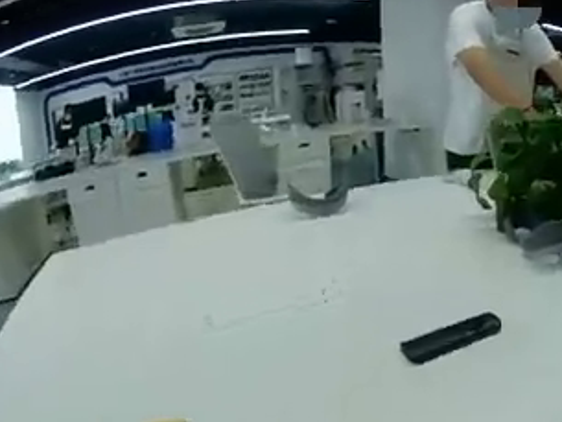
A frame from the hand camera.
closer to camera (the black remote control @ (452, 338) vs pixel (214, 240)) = the black remote control @ (452, 338)
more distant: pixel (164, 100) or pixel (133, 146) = pixel (164, 100)
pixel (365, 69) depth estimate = 510.8 cm
